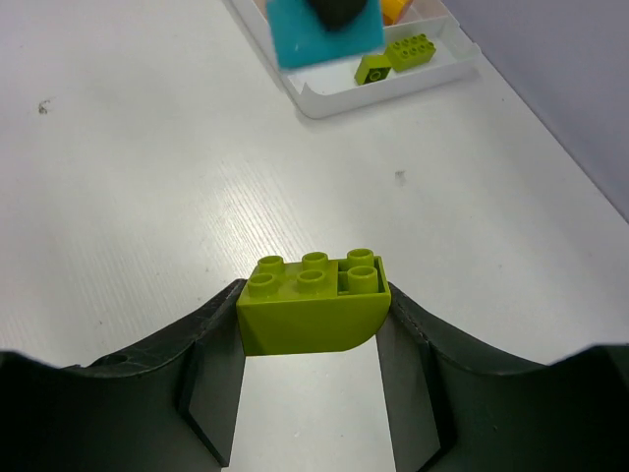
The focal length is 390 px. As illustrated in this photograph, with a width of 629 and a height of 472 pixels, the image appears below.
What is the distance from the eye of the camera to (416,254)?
1.256ft

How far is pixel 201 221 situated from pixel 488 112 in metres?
0.397

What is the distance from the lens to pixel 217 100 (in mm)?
407

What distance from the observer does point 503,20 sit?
546mm

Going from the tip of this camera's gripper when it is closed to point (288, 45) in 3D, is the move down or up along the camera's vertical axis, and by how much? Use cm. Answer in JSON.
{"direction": "up", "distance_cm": 7.4}

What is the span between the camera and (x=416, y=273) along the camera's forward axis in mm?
373

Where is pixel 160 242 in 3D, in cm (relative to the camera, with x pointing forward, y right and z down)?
(32.8, -12.8, 0.7)

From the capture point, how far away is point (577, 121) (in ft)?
1.695

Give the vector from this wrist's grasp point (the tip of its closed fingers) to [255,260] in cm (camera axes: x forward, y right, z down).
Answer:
(19.2, -4.9, 0.2)

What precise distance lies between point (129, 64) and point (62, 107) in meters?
0.084

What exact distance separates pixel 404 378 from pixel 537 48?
1.932 feet

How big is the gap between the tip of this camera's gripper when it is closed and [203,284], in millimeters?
194

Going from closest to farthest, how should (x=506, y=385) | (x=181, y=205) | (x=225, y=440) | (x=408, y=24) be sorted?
1. (x=506, y=385)
2. (x=225, y=440)
3. (x=181, y=205)
4. (x=408, y=24)

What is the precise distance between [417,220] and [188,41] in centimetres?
32.3

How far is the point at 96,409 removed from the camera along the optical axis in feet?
0.161

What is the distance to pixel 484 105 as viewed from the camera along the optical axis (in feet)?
1.669

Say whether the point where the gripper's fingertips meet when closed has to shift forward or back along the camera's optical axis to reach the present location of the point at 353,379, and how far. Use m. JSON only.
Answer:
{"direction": "forward", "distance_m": 0.167}

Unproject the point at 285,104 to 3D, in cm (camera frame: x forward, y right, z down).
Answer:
(42.7, -2.8, -14.3)

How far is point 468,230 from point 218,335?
366 mm

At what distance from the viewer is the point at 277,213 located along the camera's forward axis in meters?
0.365

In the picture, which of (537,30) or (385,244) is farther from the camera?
(537,30)

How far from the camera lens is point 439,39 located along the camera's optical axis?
54.3 cm

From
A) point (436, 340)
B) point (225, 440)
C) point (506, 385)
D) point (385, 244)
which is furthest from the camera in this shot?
point (385, 244)

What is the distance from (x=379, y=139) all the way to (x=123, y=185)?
0.271m

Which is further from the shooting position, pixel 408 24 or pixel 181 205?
pixel 408 24

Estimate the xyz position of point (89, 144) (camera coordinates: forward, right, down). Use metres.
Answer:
(0.352, -0.203, -0.083)
